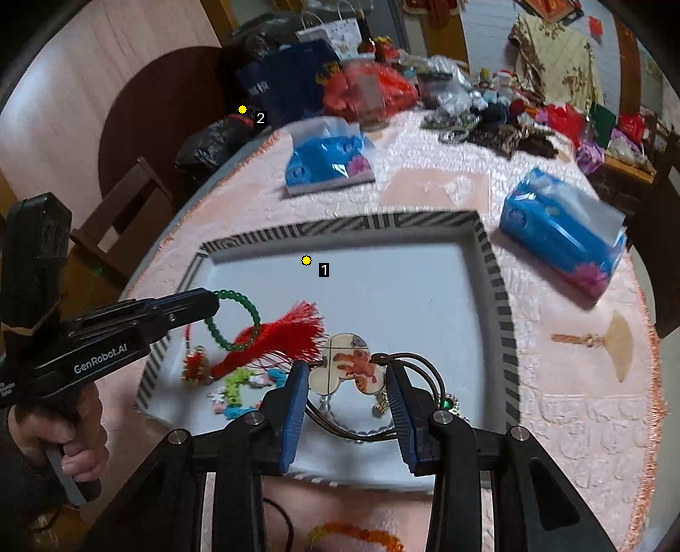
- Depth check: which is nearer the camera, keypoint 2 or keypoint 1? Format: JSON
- {"answer": "keypoint 1"}
